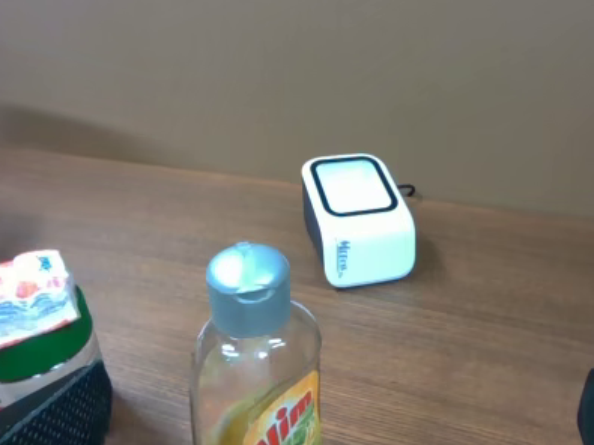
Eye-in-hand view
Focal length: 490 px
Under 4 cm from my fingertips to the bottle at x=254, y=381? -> No.
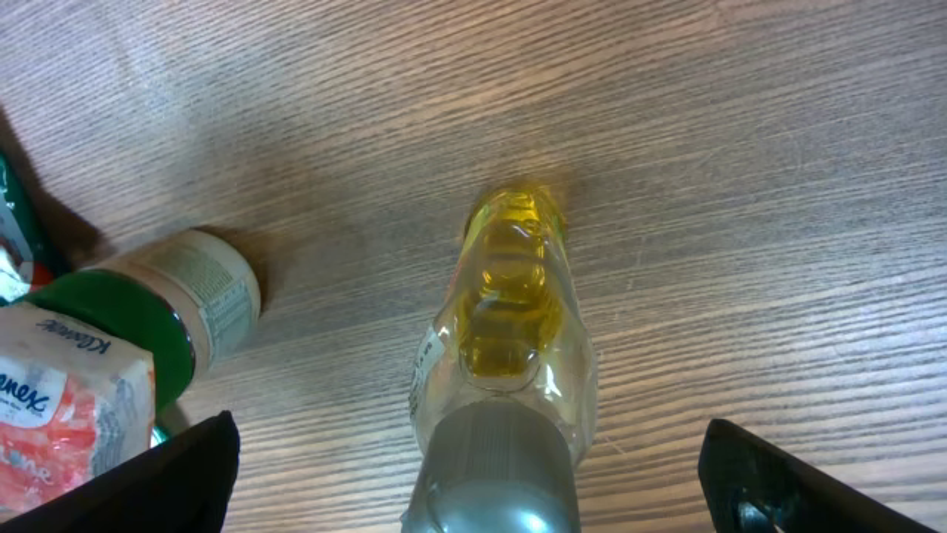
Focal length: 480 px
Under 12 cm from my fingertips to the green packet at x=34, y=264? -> No.
